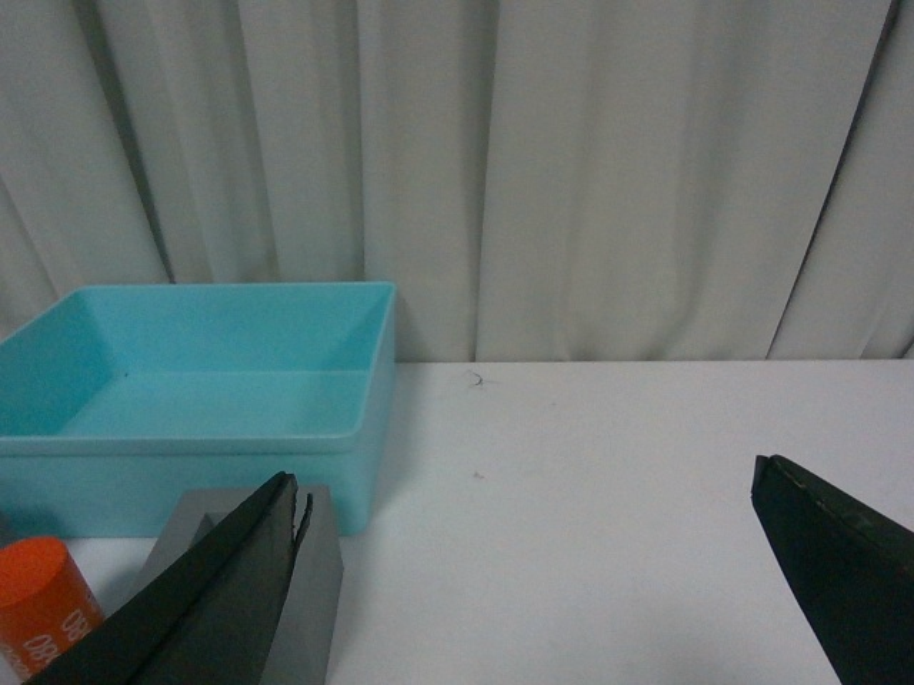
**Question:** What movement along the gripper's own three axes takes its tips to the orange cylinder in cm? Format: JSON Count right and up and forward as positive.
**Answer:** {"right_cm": -22.3, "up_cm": -19.6, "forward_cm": 11.2}

